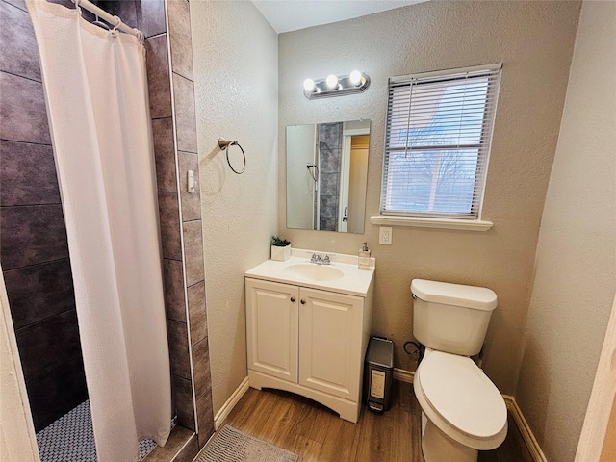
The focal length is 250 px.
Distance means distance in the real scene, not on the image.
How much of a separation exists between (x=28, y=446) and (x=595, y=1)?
2.50 meters

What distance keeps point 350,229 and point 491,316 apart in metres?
1.05

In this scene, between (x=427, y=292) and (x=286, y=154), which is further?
(x=286, y=154)

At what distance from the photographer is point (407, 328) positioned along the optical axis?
1808 mm

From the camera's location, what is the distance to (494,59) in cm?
144

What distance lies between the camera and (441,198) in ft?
5.45

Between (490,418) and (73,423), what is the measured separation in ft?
7.04

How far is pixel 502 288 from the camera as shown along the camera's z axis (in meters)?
1.58

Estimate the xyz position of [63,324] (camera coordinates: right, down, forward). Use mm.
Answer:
(-1392, 533, 1448)

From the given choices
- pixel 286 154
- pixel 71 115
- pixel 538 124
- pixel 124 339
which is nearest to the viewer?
pixel 71 115

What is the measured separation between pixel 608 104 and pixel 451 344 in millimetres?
1332

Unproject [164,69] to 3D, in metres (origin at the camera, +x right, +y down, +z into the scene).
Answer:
(-0.59, -0.67, 1.05)

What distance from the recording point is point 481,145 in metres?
1.55

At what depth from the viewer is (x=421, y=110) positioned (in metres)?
1.63

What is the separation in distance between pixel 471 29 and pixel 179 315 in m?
2.21

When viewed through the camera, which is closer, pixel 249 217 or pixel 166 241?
pixel 166 241

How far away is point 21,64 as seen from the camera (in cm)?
121

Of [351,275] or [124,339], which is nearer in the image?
[124,339]

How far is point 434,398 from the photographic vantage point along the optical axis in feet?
3.87

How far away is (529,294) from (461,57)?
146cm

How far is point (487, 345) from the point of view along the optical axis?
1.67 m

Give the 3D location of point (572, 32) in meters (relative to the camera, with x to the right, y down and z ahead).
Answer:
(1.35, -1.02, 1.30)

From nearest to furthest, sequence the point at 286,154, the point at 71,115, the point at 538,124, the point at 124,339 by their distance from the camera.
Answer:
the point at 71,115
the point at 124,339
the point at 538,124
the point at 286,154
